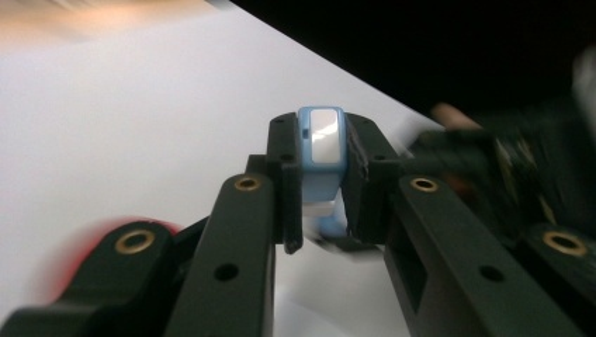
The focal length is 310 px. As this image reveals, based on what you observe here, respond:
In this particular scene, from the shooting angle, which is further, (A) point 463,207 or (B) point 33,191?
(B) point 33,191

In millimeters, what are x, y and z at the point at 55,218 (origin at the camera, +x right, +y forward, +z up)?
(-163, 203, -33)

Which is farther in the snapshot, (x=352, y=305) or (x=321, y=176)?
(x=352, y=305)

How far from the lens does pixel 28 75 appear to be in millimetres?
284

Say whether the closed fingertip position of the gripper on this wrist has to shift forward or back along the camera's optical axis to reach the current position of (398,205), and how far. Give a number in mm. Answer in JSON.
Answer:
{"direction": "back", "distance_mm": 29}

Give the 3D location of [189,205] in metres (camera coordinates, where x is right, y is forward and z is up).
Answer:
(-0.085, 0.239, -0.029)

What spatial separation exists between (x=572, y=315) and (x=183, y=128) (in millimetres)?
295

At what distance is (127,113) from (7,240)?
0.14 m

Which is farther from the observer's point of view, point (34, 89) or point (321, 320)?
point (34, 89)

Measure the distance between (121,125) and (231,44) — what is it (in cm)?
22.1

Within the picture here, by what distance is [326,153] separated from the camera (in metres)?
0.10

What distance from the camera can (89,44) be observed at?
37.0 centimetres

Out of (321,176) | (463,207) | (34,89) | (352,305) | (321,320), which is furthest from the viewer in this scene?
(34,89)

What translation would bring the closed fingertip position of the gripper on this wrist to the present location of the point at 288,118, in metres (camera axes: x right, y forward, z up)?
(-0.008, 0.003, 0.013)

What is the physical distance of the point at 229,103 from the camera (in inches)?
13.46

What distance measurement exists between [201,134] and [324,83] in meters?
0.21

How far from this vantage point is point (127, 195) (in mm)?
229

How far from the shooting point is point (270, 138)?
9.8 centimetres

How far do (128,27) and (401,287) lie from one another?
48.9cm

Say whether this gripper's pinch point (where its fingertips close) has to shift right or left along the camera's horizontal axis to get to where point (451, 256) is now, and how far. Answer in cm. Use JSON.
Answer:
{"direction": "right", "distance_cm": 2.4}

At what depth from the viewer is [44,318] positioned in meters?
0.04

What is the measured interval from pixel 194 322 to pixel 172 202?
0.21 m

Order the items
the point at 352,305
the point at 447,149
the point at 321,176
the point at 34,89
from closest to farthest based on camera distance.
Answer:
the point at 321,176 < the point at 447,149 < the point at 352,305 < the point at 34,89

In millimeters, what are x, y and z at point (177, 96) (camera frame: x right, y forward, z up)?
(-128, 325, 78)

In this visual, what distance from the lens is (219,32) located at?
0.45 metres

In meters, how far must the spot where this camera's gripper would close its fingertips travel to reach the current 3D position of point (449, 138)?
0.10

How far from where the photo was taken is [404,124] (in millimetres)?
416
